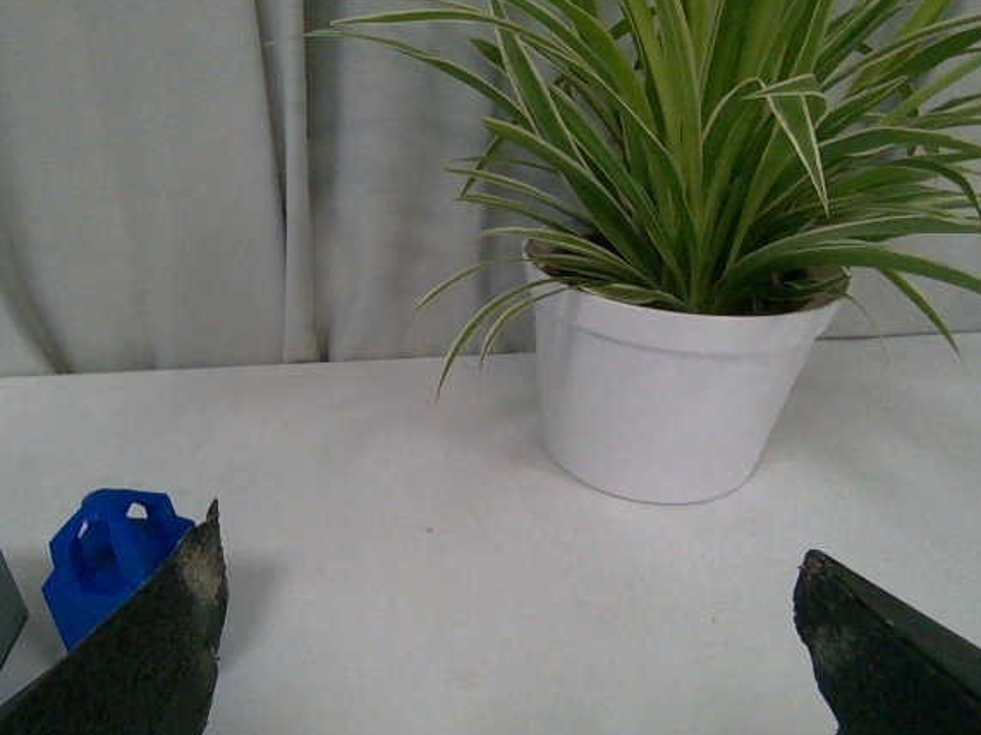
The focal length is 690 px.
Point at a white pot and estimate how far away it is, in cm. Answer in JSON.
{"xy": [667, 387], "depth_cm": 35.8}
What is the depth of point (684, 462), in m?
0.391
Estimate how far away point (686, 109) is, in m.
0.307
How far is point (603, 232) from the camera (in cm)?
39.7
